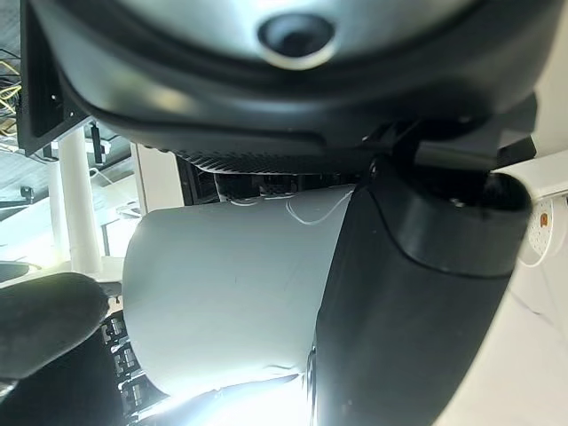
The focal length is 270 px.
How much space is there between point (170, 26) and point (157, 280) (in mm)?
75

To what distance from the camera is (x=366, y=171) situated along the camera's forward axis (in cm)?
6.8

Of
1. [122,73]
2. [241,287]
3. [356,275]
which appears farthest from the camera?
[241,287]

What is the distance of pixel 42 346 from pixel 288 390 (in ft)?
0.29

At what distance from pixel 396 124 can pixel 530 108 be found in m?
0.03

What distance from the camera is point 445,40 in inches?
1.85

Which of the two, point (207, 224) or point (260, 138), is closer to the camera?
point (260, 138)

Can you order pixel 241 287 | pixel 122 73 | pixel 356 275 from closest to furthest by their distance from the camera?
pixel 122 73, pixel 356 275, pixel 241 287

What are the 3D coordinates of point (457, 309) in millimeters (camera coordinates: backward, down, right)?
(-62, 20, 37)

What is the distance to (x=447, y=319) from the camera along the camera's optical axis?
2.48 inches

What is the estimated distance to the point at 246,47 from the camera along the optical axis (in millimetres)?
49

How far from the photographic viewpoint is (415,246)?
5.7 centimetres

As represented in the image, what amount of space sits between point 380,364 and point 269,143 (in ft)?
0.20

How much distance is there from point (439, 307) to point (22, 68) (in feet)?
1.61

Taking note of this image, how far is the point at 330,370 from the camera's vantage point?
0.08 metres

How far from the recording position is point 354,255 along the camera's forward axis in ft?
0.23

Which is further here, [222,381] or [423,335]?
[222,381]

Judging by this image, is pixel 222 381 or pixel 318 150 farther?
pixel 222 381

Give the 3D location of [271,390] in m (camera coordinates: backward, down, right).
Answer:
(-0.121, 0.075, -0.012)

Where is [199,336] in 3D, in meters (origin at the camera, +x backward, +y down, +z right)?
(-0.094, 0.039, -0.034)

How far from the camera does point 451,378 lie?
6.9 cm

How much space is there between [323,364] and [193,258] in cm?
5.5

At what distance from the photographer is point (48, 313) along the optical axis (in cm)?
8.2
